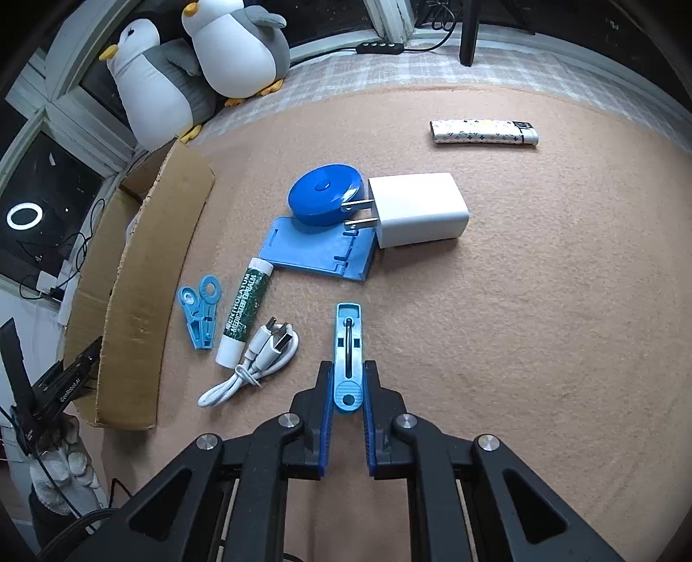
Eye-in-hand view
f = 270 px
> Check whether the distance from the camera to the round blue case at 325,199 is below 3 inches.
No.
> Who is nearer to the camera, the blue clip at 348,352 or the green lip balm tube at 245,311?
The blue clip.
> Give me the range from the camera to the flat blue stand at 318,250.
6.2 inches.
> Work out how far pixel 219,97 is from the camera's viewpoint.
11.9 inches.
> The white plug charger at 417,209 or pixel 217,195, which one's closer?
The white plug charger at 417,209.
